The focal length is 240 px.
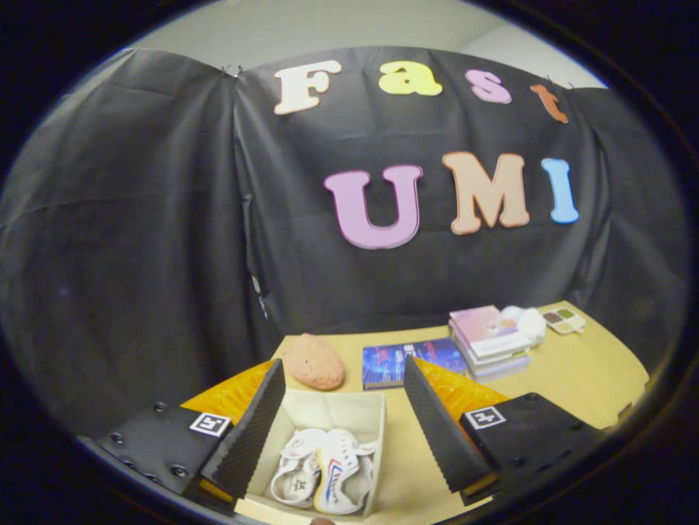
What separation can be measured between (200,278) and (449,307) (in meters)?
0.89

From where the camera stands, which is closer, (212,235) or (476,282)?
(212,235)

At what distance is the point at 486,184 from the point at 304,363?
0.86m

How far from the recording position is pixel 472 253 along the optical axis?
0.78 metres

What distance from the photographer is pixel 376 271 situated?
0.83m

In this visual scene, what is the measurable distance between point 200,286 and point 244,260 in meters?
0.21

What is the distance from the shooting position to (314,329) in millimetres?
918

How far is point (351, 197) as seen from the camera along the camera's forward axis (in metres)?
0.78

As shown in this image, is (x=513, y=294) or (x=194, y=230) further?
(x=513, y=294)

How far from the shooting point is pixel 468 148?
0.68 meters

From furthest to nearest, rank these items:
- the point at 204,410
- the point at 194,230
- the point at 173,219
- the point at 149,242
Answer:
the point at 194,230 > the point at 173,219 > the point at 149,242 > the point at 204,410

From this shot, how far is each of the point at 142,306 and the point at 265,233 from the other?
52.0 centimetres

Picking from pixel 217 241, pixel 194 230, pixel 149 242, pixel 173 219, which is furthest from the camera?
pixel 217 241

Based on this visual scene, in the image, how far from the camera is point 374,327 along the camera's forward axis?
0.89 metres

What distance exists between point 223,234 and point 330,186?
0.41 metres

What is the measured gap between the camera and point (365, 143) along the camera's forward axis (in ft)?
2.36

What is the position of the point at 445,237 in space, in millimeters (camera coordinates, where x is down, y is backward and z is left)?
(-101, -774, -329)

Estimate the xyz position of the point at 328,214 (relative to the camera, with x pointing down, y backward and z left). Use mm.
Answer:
(-191, -801, 71)

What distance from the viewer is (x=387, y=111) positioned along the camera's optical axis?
0.68 meters

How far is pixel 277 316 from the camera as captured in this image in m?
0.91

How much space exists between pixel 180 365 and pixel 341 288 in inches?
25.51

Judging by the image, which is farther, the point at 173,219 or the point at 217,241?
the point at 217,241

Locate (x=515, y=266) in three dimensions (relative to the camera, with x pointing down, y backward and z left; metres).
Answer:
(0.010, -0.762, -0.638)
